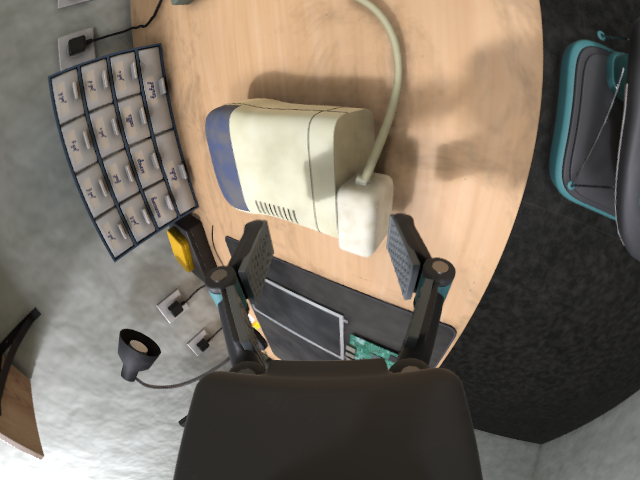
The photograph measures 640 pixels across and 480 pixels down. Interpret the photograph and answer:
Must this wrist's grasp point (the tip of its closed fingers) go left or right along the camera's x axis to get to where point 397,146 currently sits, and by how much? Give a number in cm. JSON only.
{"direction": "right", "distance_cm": 5.5}

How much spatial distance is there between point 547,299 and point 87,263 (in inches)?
64.83

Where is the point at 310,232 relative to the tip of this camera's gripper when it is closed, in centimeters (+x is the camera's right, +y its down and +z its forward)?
(-1.6, -1.0, 15.0)

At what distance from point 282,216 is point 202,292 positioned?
63.8cm

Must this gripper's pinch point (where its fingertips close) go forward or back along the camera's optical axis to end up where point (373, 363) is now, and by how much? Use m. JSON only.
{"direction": "back", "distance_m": 0.079}

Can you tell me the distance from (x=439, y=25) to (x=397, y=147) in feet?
0.332

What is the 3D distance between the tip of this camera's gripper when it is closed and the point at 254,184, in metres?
0.095

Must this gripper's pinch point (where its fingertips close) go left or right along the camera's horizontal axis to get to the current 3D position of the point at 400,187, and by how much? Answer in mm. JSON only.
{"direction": "right", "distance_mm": 61}

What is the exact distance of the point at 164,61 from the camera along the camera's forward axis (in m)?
0.268

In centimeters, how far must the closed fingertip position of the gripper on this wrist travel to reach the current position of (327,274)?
18.0

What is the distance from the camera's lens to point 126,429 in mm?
471

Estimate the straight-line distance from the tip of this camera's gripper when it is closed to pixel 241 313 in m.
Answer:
0.067

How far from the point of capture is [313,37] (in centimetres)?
15.3

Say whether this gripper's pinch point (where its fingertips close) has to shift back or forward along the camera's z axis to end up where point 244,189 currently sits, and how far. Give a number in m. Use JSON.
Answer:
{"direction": "forward", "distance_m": 0.066}

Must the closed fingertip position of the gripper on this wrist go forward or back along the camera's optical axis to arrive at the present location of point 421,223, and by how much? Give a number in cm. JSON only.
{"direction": "forward", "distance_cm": 6.1}

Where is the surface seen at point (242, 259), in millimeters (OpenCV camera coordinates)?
(-36, 9, 111)

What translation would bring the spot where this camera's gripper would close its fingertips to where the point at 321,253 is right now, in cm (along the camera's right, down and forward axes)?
(-0.3, 1.5, 15.9)

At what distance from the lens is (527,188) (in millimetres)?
646

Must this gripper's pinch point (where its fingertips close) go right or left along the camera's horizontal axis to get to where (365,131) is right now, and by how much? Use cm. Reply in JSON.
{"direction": "right", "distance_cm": 2.8}

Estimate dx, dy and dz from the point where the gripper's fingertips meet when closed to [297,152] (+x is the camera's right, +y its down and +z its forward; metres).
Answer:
(-0.020, -0.058, 0.015)
